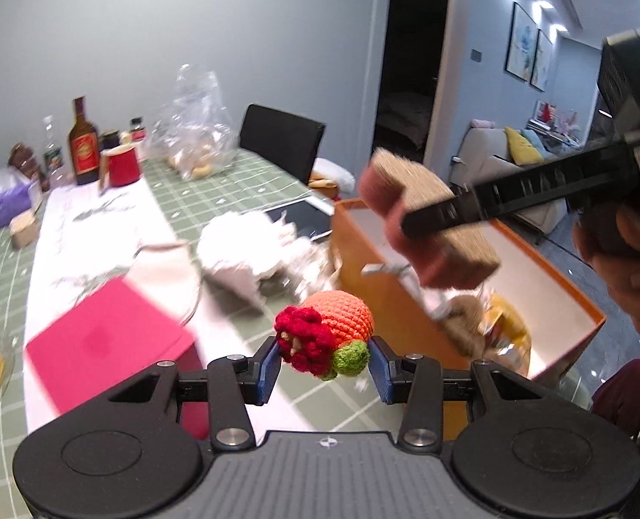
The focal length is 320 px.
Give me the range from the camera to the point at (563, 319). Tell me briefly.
Around 0.296 m.
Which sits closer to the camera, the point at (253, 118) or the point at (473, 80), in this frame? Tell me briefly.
Going with the point at (253, 118).
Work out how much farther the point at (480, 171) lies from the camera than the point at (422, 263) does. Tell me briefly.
by 2.095 m
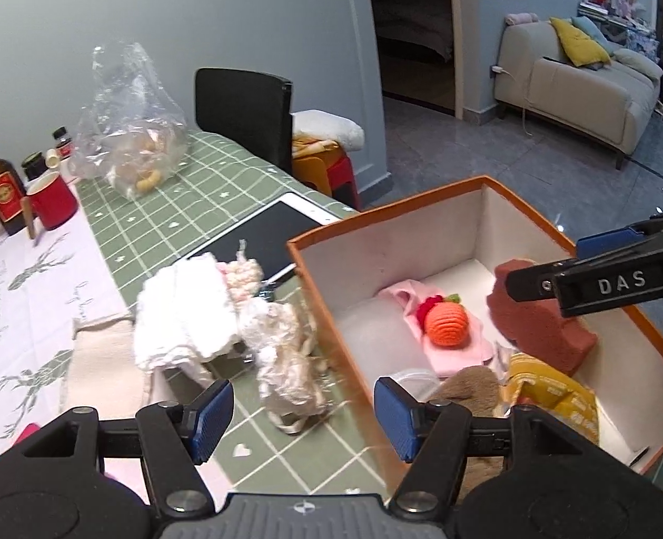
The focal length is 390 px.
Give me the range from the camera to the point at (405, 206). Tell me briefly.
Around 0.353 m.
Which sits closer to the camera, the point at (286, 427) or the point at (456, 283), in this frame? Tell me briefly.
Going with the point at (286, 427).
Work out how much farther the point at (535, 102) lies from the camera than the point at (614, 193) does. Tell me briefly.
by 0.351 m
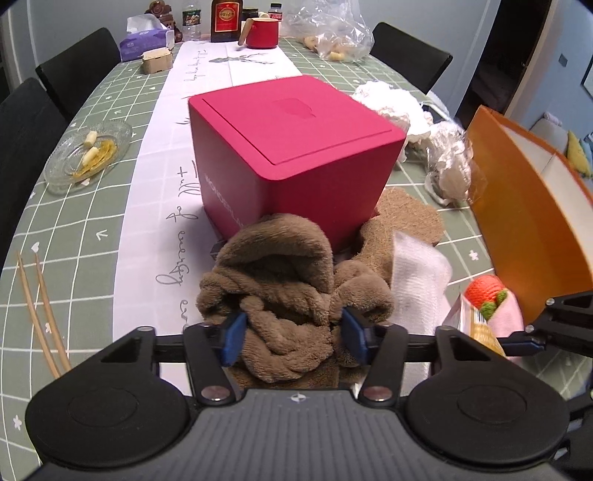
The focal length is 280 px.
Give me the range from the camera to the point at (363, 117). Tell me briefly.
Around 0.176 m.
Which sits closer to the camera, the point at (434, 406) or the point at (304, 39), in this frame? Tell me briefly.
Going with the point at (434, 406).
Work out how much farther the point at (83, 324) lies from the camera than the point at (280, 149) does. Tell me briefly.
by 0.034 m
